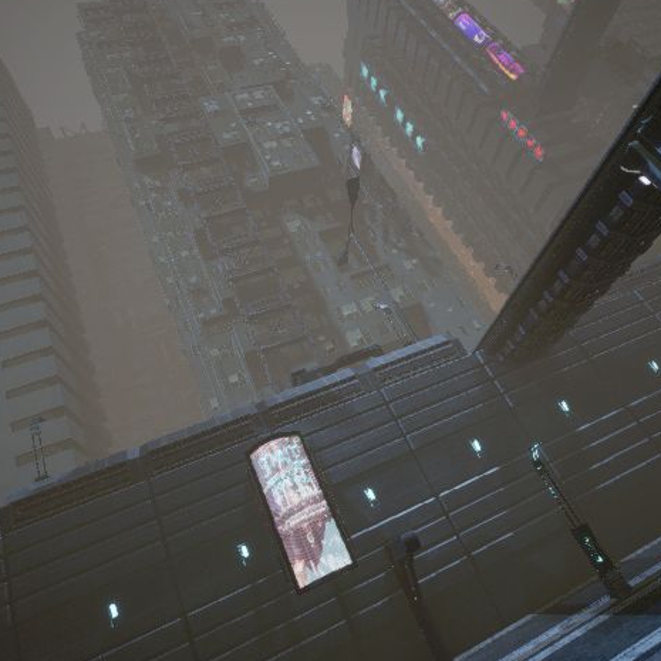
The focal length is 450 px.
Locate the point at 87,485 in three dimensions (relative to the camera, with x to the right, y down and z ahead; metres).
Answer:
(-11.20, 7.20, 20.61)

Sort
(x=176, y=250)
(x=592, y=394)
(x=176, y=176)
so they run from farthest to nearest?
(x=176, y=176) → (x=176, y=250) → (x=592, y=394)

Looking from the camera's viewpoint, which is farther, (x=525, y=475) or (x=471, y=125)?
(x=471, y=125)

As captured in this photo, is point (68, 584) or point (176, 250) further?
point (176, 250)

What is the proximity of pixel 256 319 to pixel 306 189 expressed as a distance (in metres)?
19.3

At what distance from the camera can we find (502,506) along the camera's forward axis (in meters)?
20.7

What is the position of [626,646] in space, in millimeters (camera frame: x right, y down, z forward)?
(7560, 8069, 10861)

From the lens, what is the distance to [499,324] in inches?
940

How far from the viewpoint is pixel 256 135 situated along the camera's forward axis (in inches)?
2053

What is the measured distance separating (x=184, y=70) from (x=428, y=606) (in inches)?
2675

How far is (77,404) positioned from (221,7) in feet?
212

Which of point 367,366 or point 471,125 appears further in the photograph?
point 471,125

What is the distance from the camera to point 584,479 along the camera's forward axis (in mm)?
21653

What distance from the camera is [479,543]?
1969 centimetres

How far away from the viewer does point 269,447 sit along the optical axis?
21.5 m

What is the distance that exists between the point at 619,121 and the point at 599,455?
6320 cm

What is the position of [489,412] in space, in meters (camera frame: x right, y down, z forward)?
(8.31, 4.35, 23.28)

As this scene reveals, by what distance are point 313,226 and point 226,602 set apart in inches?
1517

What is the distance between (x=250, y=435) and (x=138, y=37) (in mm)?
61252

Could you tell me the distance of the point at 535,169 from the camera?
54.2 metres

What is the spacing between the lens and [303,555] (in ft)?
62.9

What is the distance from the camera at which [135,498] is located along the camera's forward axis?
1984cm

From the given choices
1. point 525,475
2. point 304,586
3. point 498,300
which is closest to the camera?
point 304,586
